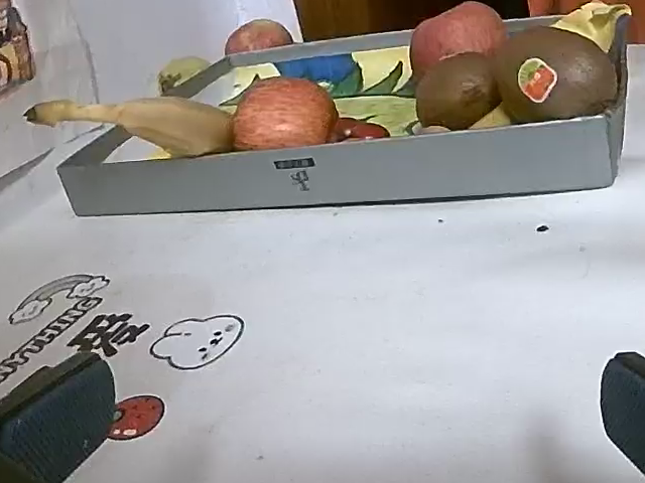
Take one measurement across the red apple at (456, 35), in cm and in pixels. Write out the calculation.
Real size ≈ 6.8 cm
Opposite edges: (410, 51), (503, 20)
Apparent size = sqrt((503 - 410)^2 + (51 - 20)^2) = 98 px
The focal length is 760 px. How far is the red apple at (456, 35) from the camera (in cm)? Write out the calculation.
Distance from the camera = focal length * real size / apparent size = 760 * 6.8 / 98 = 52.7 cm
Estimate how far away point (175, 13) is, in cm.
68.3
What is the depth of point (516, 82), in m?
0.36
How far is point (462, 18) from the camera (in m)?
0.50
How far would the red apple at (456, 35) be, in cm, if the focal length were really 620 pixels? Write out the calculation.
Distance from the camera = focal length * real size / apparent size = 620 * 6.8 / 98 = 43.0 cm
